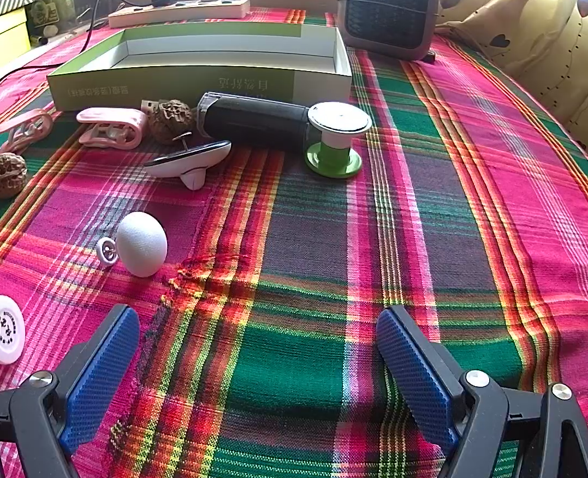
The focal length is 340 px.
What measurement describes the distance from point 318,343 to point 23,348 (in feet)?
0.383

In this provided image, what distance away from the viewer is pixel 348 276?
13.8cm

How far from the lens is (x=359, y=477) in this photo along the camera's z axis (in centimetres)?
8.5

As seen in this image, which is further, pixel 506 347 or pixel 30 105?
pixel 30 105

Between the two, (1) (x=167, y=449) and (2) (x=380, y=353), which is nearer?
(1) (x=167, y=449)

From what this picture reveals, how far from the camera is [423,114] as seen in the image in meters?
0.247

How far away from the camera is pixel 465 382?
7.1 cm

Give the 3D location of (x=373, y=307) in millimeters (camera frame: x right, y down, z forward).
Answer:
(32, 27, 129)

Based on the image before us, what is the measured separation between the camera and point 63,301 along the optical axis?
0.114m

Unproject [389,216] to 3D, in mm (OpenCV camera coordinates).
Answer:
(48, -11, 165)

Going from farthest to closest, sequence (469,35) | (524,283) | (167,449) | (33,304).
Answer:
(469,35) → (524,283) → (33,304) → (167,449)

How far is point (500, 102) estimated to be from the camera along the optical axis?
300mm

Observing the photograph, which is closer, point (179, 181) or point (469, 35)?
point (179, 181)

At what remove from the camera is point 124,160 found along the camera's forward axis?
180mm

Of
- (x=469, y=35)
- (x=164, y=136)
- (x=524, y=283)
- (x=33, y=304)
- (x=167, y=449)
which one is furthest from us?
(x=469, y=35)

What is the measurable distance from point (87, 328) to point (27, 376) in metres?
0.034

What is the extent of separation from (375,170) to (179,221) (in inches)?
4.46

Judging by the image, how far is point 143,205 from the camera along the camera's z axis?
156mm

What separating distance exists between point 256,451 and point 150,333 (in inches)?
2.25

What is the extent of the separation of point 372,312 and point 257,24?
30.1 centimetres

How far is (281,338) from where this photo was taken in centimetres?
11.7

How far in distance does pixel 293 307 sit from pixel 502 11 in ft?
2.059

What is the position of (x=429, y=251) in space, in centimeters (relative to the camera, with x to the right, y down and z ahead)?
(6.5, 0.6, 15.1)
